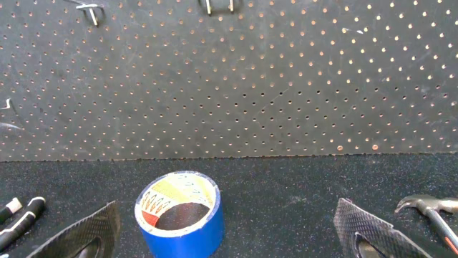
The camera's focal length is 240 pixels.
How far left or right should I steer the arm to line up with the blue tape roll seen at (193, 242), in mm? A rough figure will do. Positive means left.
+33
What's the horizontal offset of the pegboard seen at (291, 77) from the tool tip in this view, in mm? A rough figure will do. Count left as positive.
-81
How far away along the pointing direction is the pegboard from the gripper fingertips, in mm? A rough figure will do.
241
Relative to the hand, does the hammer fall on the left or right?
right
Relative to the claw's center line in the wrist camera, how far up or down is the hammer, in mm? A rough figure will do. Positive means down.
+117
I need the approach-axis distance from the fingertips to the hammer. [mm] A rough figure will do.
117
